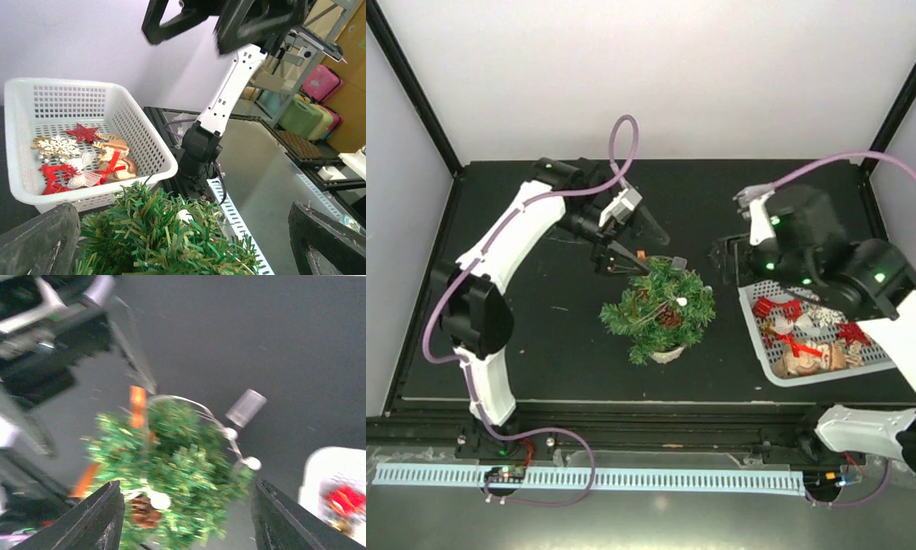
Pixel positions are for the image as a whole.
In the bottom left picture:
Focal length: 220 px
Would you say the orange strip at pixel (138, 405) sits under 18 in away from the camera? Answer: Yes
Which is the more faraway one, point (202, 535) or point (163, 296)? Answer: point (163, 296)
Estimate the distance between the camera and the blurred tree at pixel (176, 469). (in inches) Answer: 8.4
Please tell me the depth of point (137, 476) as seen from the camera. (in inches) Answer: 8.1
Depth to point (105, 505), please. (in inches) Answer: 2.9
